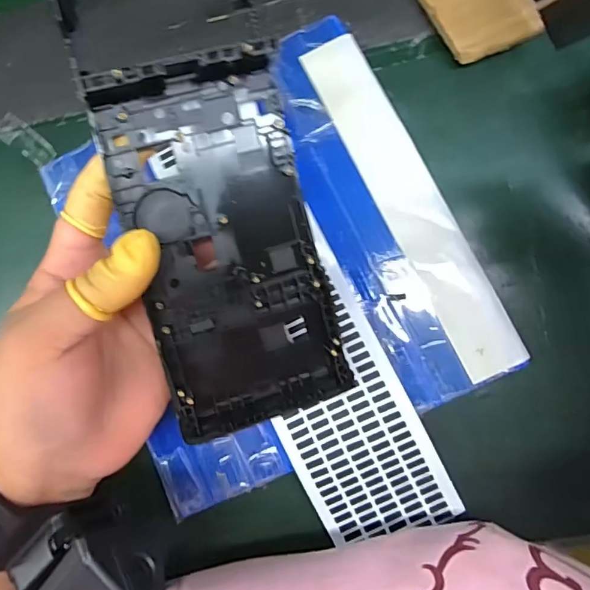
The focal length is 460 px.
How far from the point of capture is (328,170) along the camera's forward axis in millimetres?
241

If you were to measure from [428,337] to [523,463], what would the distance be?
0.076 metres

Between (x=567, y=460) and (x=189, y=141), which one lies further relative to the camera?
(x=567, y=460)

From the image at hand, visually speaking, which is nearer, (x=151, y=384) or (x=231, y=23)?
(x=151, y=384)

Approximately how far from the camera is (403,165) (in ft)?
0.798

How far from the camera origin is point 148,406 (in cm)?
19.1

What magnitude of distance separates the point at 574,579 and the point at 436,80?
23.1 cm

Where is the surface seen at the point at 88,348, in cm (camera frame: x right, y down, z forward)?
(-7.5, 1.8, 16.2)

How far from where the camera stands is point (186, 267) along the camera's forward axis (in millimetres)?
184

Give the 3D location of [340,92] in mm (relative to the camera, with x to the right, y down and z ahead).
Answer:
(23, -110, 239)

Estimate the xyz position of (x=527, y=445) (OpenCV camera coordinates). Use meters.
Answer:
(0.111, 0.070, 0.252)

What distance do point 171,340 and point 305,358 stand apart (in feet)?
0.191

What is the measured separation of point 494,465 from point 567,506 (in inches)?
1.45

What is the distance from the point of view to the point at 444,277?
0.243 m

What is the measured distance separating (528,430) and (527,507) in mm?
36

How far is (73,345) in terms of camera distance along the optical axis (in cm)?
15.4

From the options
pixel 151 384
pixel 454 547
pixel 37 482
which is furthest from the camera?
pixel 454 547

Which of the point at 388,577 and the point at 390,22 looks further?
the point at 390,22

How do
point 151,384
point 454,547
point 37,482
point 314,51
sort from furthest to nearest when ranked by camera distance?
point 314,51 → point 454,547 → point 151,384 → point 37,482

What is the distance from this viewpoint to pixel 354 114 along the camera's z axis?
241 mm

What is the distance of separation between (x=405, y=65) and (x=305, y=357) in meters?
0.168

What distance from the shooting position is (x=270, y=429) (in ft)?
0.795

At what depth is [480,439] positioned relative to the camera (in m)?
0.252
